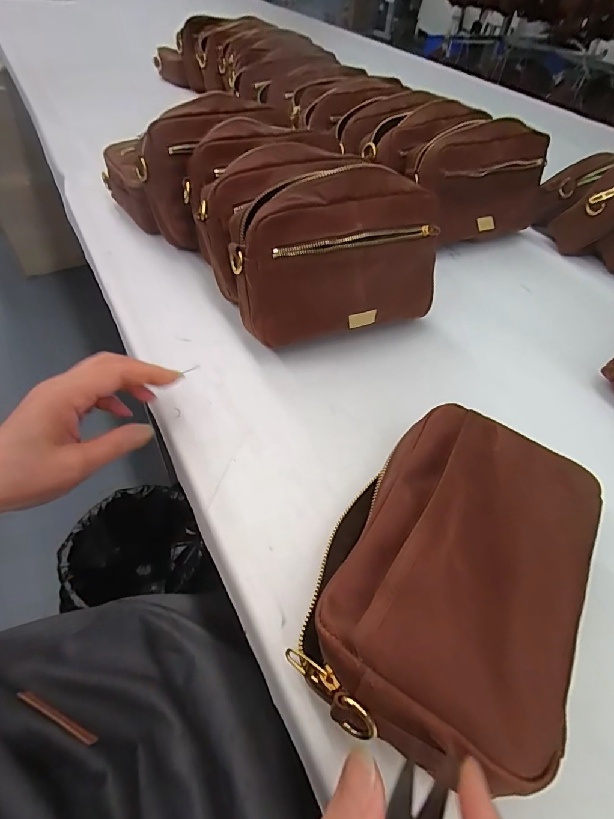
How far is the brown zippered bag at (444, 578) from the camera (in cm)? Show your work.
Edge pixels: (527, 438), (405, 758)
Physical size: about 19.9 cm
Size in pixels = sqrt((527 - 405)^2 + (758 - 438)^2) = 342 px
Focal length: about 410 px
Distance = focal length * physical size / size in pixels = 410 * 19.9 / 342 = 23.9 cm
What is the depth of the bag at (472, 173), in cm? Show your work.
Edge pixels: (411, 171), (544, 170)
Physical size: about 16.7 cm
Size in pixels = sqrt((544 - 411)^2 + (171 - 170)^2) = 133 px
Distance = focal length * physical size / size in pixels = 410 * 16.7 / 133 = 51.5 cm
